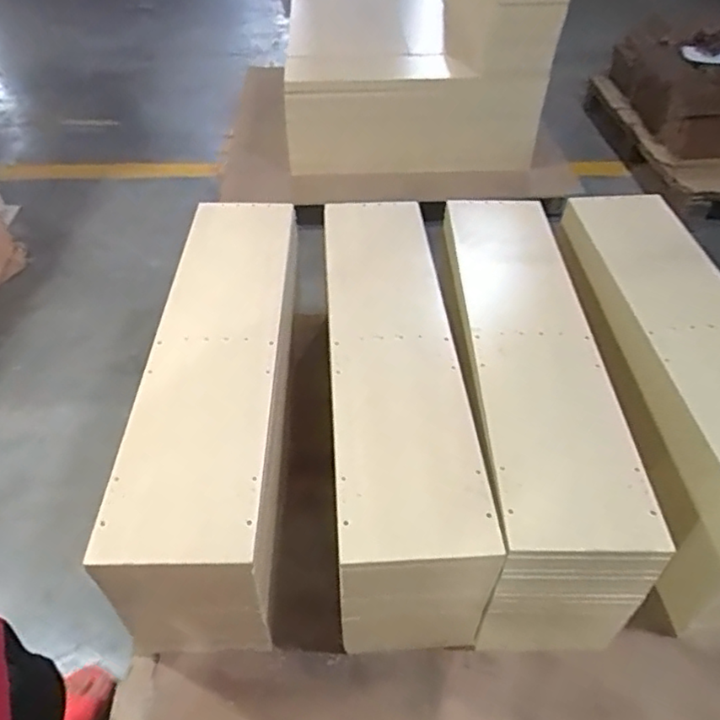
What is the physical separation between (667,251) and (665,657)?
71.4 centimetres

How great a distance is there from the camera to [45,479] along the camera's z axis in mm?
1381

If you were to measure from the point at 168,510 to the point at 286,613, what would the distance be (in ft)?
1.027

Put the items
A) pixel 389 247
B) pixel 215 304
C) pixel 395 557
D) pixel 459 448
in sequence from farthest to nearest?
pixel 389 247 > pixel 215 304 > pixel 459 448 > pixel 395 557

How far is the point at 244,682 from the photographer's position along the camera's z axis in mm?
883

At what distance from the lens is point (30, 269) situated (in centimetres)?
188.3

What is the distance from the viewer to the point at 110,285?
1.832 meters

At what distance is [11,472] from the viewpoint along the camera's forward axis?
1377 millimetres

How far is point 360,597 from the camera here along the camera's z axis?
2.479 ft

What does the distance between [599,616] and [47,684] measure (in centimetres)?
74.5

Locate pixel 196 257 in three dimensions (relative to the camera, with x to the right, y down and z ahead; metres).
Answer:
(-0.316, -0.197, 1.148)

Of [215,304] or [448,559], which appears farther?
[215,304]

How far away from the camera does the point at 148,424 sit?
2.804 feet

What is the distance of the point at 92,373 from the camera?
161.9cm

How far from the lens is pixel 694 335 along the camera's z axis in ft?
3.235

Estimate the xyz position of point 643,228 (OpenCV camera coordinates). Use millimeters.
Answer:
(566, -262, 1190)

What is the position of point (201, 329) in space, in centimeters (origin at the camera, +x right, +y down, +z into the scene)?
(-26.3, -5.1, 98.5)

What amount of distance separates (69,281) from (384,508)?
150.0 cm

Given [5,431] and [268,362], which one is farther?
[5,431]

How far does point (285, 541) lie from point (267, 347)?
1.082 ft

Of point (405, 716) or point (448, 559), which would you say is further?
point (405, 716)

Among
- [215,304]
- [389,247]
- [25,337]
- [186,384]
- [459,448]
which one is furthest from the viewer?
[25,337]

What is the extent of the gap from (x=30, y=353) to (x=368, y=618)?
51.54 inches
